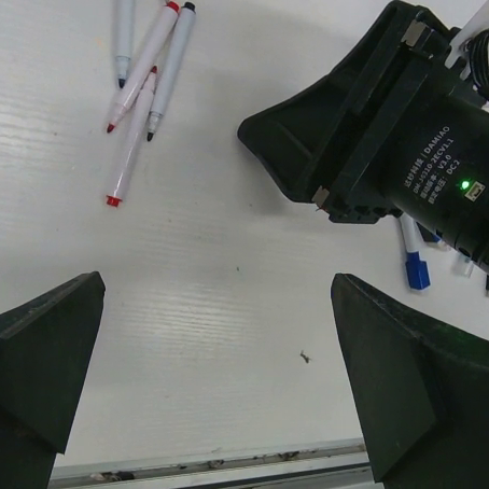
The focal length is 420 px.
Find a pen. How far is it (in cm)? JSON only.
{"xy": [185, 19], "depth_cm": 25.7}
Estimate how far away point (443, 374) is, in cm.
7.4
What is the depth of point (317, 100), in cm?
22.2
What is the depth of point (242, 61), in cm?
27.9
